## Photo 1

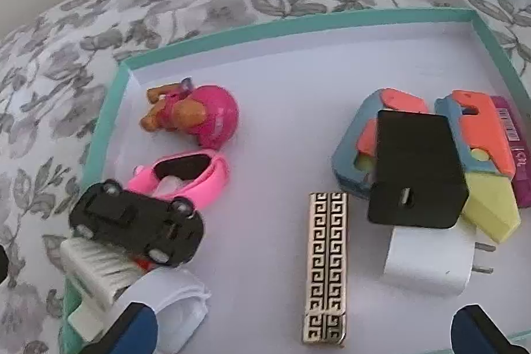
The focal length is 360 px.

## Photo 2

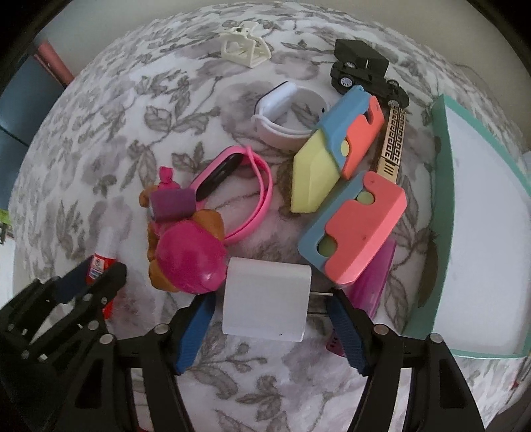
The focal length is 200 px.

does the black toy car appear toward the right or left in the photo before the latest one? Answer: left
